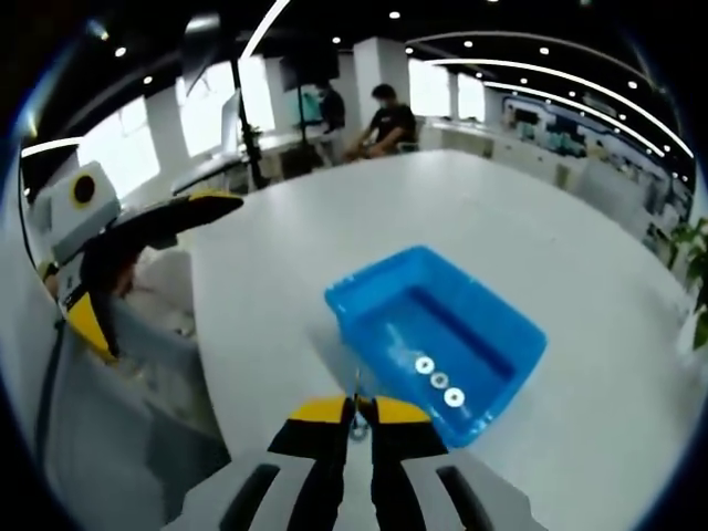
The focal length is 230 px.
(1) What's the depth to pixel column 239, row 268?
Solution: 33.7 cm
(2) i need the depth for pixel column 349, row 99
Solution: 319.7 cm
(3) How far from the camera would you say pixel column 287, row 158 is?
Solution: 220.3 cm
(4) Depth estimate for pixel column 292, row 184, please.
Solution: 63.2 cm
